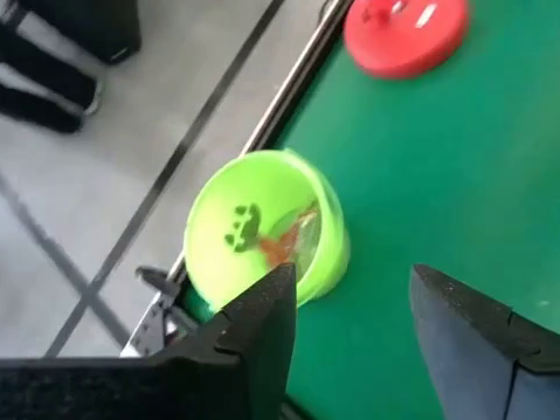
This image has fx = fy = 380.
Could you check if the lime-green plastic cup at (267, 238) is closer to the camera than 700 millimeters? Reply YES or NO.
YES.
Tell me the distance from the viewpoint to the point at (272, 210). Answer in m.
0.448 meters.
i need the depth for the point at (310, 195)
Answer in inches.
17.0 inches.
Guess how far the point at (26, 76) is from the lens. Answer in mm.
1881 millimeters.
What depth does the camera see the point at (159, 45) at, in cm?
214.2 centimeters.
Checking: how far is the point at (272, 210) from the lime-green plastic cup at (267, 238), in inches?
1.3 inches.
